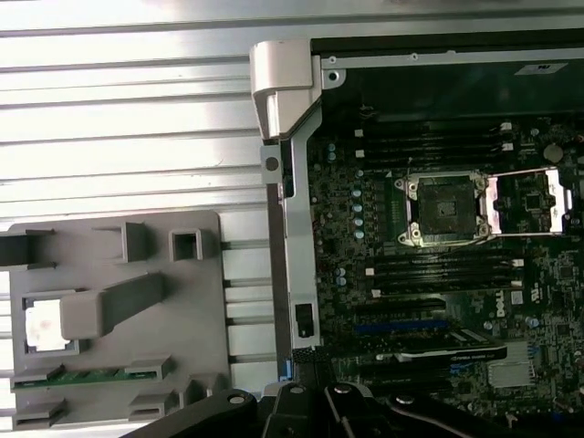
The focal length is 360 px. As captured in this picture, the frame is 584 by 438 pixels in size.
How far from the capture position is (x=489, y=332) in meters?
0.364

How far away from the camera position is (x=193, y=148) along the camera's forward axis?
384 mm

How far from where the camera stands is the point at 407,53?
0.217m

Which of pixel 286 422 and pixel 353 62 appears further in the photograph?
pixel 353 62

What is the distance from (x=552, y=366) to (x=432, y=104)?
29.2cm

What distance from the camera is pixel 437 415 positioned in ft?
0.321

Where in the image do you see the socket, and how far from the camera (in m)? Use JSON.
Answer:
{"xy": [444, 208], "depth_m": 0.364}

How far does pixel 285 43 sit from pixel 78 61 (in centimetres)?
28.9

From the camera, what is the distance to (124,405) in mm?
368

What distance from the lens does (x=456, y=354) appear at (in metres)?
0.292

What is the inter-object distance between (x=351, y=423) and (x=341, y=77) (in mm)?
190

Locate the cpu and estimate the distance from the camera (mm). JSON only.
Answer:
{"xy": [41, 325], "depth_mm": 354}

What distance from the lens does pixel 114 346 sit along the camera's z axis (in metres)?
0.370

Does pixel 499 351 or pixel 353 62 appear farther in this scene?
pixel 499 351

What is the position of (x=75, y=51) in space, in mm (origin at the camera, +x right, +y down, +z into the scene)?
(-231, -184, 385)

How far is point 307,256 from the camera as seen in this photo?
212 millimetres

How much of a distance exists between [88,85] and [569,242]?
53.1 centimetres

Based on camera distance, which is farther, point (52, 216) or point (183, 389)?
point (52, 216)

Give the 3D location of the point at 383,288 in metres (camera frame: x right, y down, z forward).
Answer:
(0.093, 0.066, 0.360)
